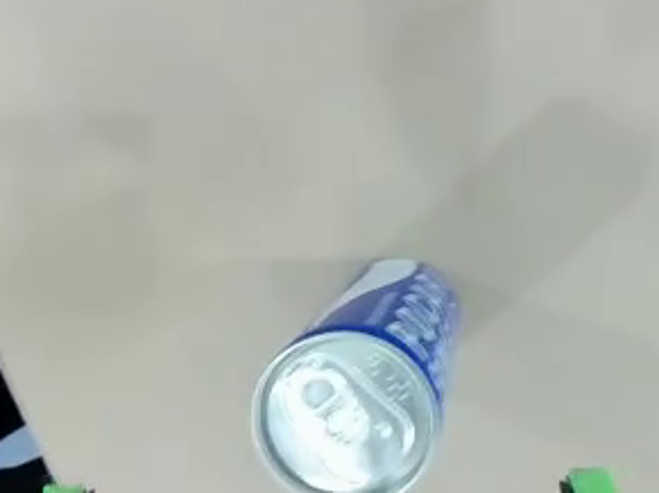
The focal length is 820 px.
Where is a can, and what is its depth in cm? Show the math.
Pixel: (349, 399)
Edge pixels: (307, 325), (431, 448)
Size in pixels = sqrt((431 - 307)**2 + (448 - 325)**2) = 175 px
Physical size ~ 4.8 cm
Distance from the camera = focal length * physical size / size in pixels = 820 * 4.8 / 175 = 22.5 cm
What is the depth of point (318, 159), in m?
0.344
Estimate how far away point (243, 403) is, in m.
0.369
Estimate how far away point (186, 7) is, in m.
0.345
